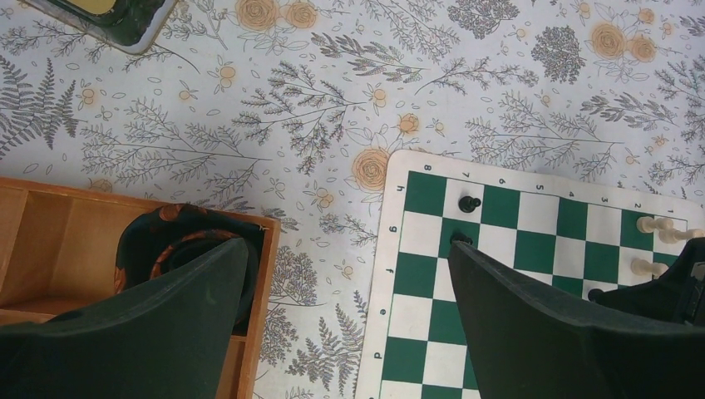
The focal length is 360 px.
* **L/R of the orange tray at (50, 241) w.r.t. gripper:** left
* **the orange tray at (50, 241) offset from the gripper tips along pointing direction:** 2.8 in
